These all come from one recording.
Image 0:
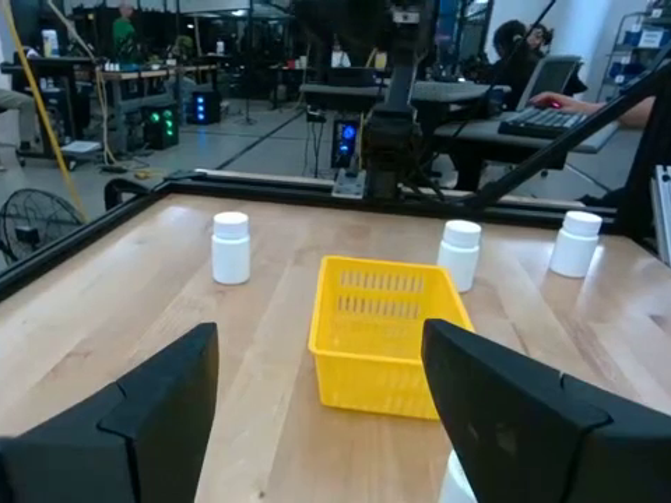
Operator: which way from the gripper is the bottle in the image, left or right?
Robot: right
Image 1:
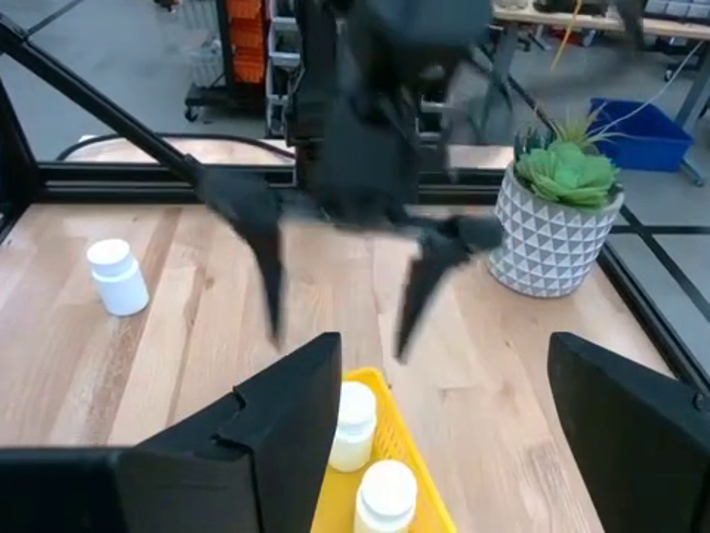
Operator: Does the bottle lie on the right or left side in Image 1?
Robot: left
